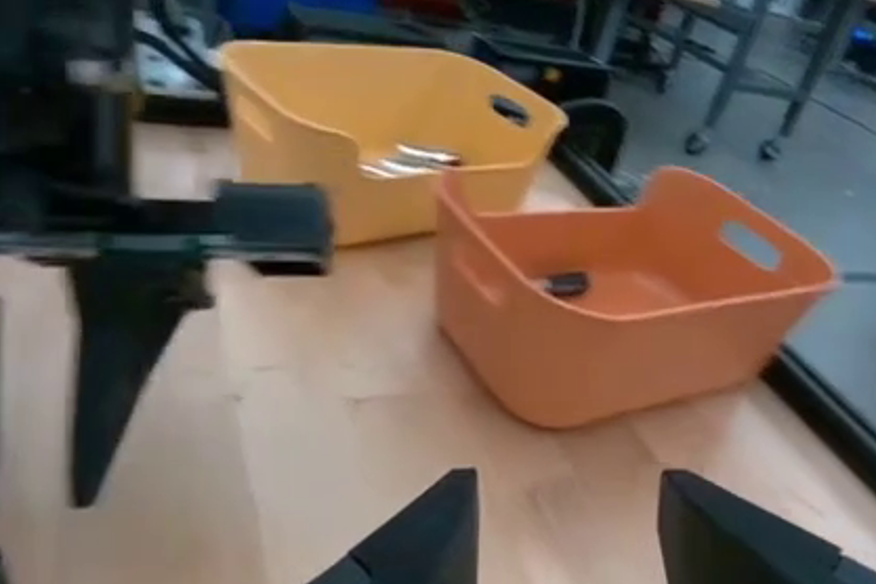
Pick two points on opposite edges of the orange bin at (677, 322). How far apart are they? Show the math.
Real size ≈ 20.0 cm
Edges: (437, 303), (828, 291)
Size in the image = √((828 − 437)² + (303 − 291)²) = 391 px
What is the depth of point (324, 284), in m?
0.383
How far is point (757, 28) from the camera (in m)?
3.173
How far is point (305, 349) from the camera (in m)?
0.337
